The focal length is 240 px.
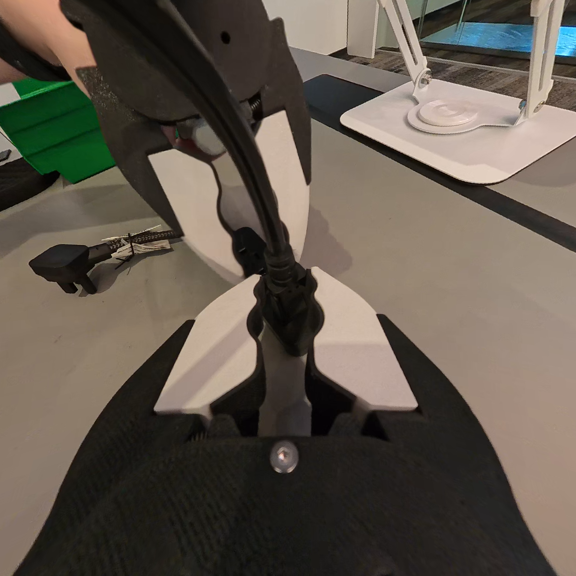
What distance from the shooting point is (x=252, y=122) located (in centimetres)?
12.6

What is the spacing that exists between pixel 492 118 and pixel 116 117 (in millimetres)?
364

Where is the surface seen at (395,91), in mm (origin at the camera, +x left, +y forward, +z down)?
(-157, 353, -286)

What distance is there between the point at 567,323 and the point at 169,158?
24.6 cm

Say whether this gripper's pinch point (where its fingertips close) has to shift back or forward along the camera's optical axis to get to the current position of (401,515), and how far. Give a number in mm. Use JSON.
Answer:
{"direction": "back", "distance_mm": 103}

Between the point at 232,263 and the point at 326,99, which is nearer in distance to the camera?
the point at 232,263

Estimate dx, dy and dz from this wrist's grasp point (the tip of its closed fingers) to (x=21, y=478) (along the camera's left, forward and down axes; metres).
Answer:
(0.165, 0.005, 0.125)

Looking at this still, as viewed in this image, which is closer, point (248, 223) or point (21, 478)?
point (21, 478)

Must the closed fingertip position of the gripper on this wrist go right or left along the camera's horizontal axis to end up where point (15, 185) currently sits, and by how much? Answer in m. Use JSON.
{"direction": "left", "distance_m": 0.399}

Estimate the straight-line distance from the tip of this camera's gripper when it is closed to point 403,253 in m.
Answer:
0.11

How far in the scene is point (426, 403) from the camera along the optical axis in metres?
0.06

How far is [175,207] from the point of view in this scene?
0.406ft

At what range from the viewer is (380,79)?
39.5 cm

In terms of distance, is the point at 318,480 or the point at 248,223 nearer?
the point at 318,480

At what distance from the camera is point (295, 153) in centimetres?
13.4

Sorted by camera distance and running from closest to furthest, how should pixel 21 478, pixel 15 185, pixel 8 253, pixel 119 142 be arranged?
pixel 119 142 < pixel 21 478 < pixel 8 253 < pixel 15 185

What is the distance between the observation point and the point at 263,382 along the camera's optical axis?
78 millimetres

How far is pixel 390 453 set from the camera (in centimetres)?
5.1

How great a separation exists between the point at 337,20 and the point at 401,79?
128.30 inches

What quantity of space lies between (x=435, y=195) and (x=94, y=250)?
1.041 feet

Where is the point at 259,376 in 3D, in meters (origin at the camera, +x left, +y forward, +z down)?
(0.009, 0.074, 0.027)

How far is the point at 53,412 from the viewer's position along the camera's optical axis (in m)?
0.17

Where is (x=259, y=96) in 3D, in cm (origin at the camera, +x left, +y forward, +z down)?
(1.4, 11.9, -9.4)

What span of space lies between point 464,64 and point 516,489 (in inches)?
125.11

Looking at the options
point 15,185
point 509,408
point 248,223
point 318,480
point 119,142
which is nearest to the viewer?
point 318,480

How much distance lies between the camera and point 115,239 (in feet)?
0.75

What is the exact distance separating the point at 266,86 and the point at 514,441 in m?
0.22
